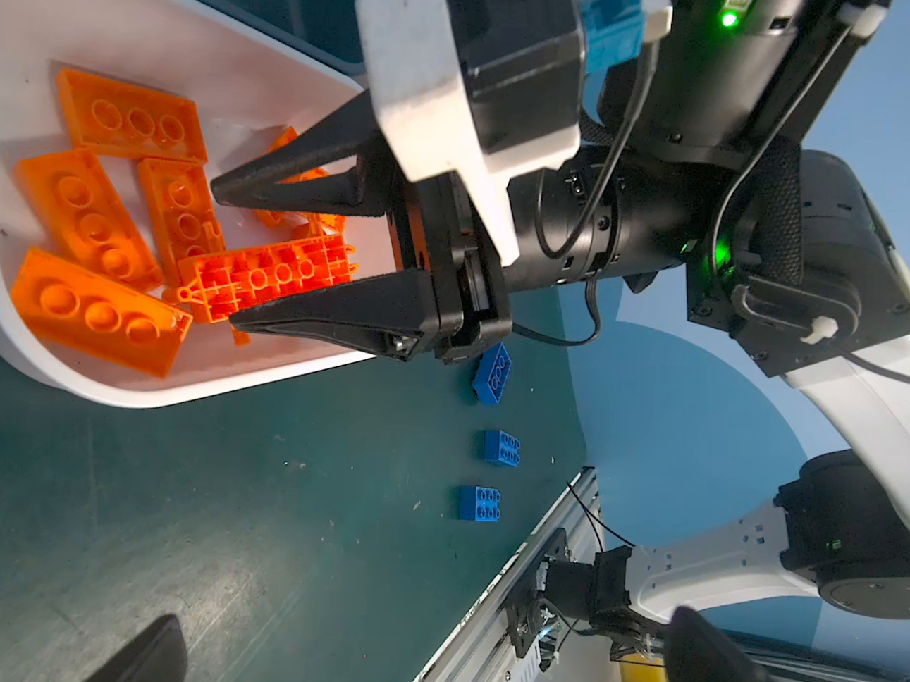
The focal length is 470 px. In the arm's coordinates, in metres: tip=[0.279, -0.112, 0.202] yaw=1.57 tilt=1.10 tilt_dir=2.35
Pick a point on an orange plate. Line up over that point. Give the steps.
Orange plate: pixel (80, 310)
Where the gripper would land: (49, 547)
Gap right in the image ≈ -0.008 m (as if seen from straight overhead; perspective puts the point's pixel right of the landing spot)
Gap up in the image ≈ 0.093 m
Image right, in the arm's axes = (cos(yaw), sin(yaw)) = (cos(1.57), sin(1.57)) = (0.001, 1.000)
Image up, in the arm's axes = (-sin(yaw), cos(yaw)) = (-1.000, 0.001)
Move = gap right × image right + gap up × image up = -0.008 × (0.001, 1.000) + 0.093 × (-1.000, 0.001) = (-0.093, -0.008) m
Goal = tip + move = (0.279, -0.112) + (-0.093, -0.008) = (0.186, -0.120) m
Distance to move = √((-0.093)² + (-0.008)²) = 0.093 m
Lined up already (within 0.02 m)? 0.093 ≥ 0.02, so no
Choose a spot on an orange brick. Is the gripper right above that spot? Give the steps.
Orange brick: pixel (132, 122)
Where the gripper would land: (49, 547)
Gap right in the image ≈ 0.004 m
Gap up in the image ≈ 0.188 m
Image right, in the arm's axes = (cos(yaw), sin(yaw)) = (cos(1.57), sin(1.57)) = (0.001, 1.000)
Image up, in the arm's axes = (-sin(yaw), cos(yaw)) = (-1.000, 0.001)
Move = gap right × image right + gap up × image up = 0.004 × (0.001, 1.000) + 0.188 × (-1.000, 0.001) = (-0.188, 0.004) m
Goal = tip + move = (0.279, -0.112) + (-0.188, 0.004) = (0.091, -0.108) m
Distance to move = √((-0.188)² + 0.004²) = 0.188 m
Lined up (within 0.02 m)? 0.188 ≥ 0.02, so no
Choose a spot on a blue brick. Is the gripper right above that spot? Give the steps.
Blue brick: pixel (479, 501)
Where the gripper would land: (49, 547)
Gap right in the image ≈ 0.357 m
Gap up in the image ≈ -0.002 m
Image right, in the arm's axes = (cos(yaw), sin(yaw)) = (cos(1.57), sin(1.57)) = (0.001, 1.000)
Image up, in the arm's axes = (-sin(yaw), cos(yaw)) = (-1.000, 0.001)
Move = gap right × image right + gap up × image up = 0.357 × (0.001, 1.000) + (-0.002) × (-1.000, 0.001) = (0.002, 0.357) m
Goal = tip + move = (0.279, -0.112) + (0.002, 0.357) = (0.281, 0.245) m
Distance to move = √(0.002² + 0.357²) = 0.357 m
Lined up (within 0.02 m)? 0.357 ≥ 0.02, so no
